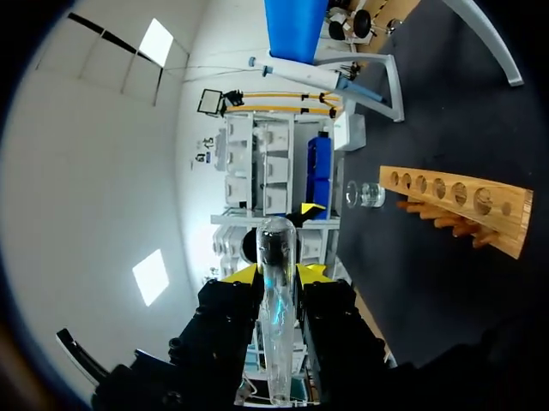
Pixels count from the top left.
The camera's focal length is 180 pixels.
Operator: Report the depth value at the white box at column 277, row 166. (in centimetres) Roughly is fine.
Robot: About 174 cm.
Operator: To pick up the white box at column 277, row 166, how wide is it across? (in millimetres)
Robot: About 226 mm.
